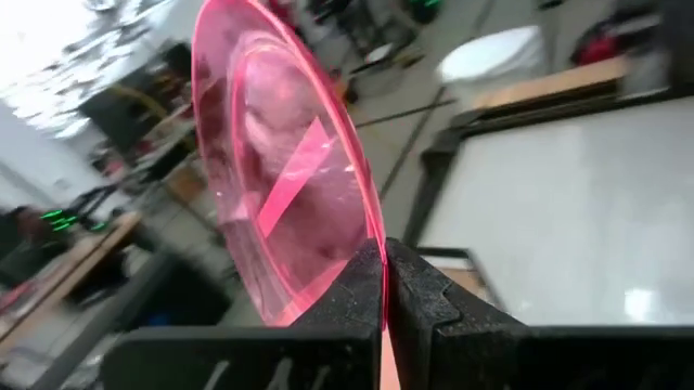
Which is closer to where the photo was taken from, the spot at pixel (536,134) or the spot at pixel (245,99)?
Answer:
The spot at pixel (245,99)
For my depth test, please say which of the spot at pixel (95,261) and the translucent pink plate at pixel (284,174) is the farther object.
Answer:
The spot at pixel (95,261)
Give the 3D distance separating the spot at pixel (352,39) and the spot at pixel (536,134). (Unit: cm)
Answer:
404.9 centimeters
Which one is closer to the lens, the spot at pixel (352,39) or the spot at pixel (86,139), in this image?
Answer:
The spot at pixel (86,139)
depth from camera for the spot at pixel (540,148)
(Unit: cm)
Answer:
61.9 centimeters
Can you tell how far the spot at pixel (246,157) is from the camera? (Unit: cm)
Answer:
17.1 centimeters
